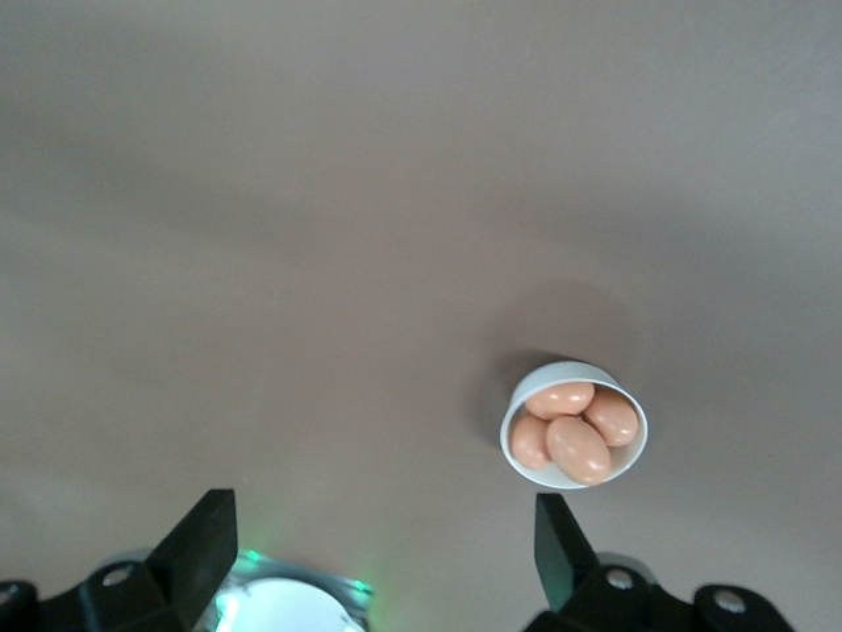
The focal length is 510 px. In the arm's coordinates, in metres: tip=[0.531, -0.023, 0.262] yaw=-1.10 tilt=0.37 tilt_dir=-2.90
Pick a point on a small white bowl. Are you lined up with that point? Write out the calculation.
Small white bowl: pixel (554, 374)
Spot straight below the gripper: (435, 240)
Offset right in the image ≈ 0.099 m
Offset up in the image ≈ -0.104 m
Image right, in the arm's axes = (cos(yaw), sin(yaw)) = (cos(-1.10), sin(-1.10)) = (0.454, -0.891)
Image up, in the arm's axes = (-sin(yaw), cos(yaw)) = (0.891, 0.454)
Move = offset right * image right + offset up * image up = 0.099 * (0.454, -0.891) + (-0.104) * (0.891, 0.454) = (-0.048, -0.135) m
Target = tip + move = (0.531, -0.023) + (-0.048, -0.135) = (0.483, -0.158) m
Distance to move = sqrt((-0.048)^2 + (-0.135)^2) = 0.143 m
Lined up (within 0.02 m)? 0.143 >= 0.02, so no
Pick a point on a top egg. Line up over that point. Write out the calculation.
Top egg: pixel (569, 398)
Spot straight below the gripper: (435, 240)
Offset right in the image ≈ 0.110 m
Offset up in the image ≈ -0.118 m
Image right, in the arm's axes = (cos(yaw), sin(yaw)) = (cos(-1.10), sin(-1.10)) = (0.454, -0.891)
Image up, in the arm's axes = (-sin(yaw), cos(yaw)) = (0.891, 0.454)
Move = offset right * image right + offset up * image up = 0.110 * (0.454, -0.891) + (-0.118) * (0.891, 0.454) = (-0.055, -0.152) m
Target = tip + move = (0.531, -0.023) + (-0.055, -0.152) = (0.476, -0.175) m
Distance to move = sqrt((-0.055)^2 + (-0.152)^2) = 0.162 m
Already lined up (within 0.02 m)? 0.162 >= 0.02, so no
